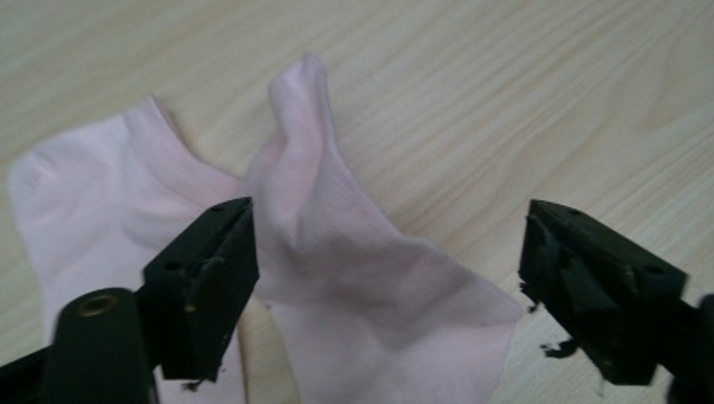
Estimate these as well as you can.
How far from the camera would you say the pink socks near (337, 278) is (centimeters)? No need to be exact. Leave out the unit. 14
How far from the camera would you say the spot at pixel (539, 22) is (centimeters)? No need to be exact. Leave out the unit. 19
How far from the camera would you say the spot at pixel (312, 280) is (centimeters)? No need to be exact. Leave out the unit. 15
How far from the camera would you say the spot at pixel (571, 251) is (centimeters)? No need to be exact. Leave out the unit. 8
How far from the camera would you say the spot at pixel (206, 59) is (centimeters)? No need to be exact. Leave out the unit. 18
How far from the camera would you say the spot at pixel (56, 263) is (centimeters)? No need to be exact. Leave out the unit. 15
